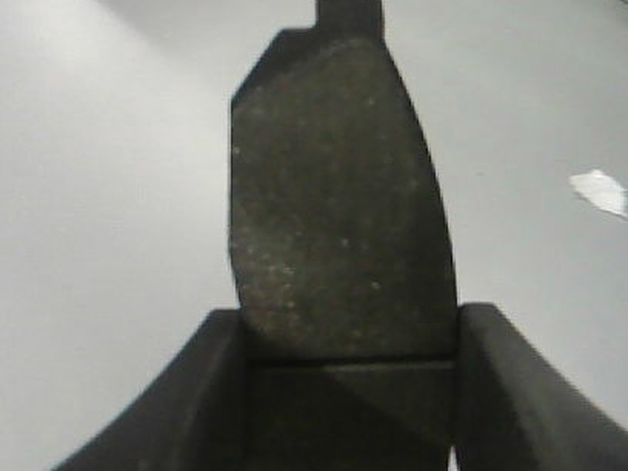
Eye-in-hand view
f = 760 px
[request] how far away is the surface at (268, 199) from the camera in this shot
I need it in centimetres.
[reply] Approximately 11.8cm
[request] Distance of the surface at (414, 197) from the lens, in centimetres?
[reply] Approximately 11.6cm
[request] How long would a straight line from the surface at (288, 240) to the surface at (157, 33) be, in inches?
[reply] Approximately 71.9in
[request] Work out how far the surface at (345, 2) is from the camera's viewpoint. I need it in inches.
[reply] Approximately 5.3in
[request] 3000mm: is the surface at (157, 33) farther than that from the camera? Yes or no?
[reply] No
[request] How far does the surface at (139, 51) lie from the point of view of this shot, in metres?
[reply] Approximately 1.795m
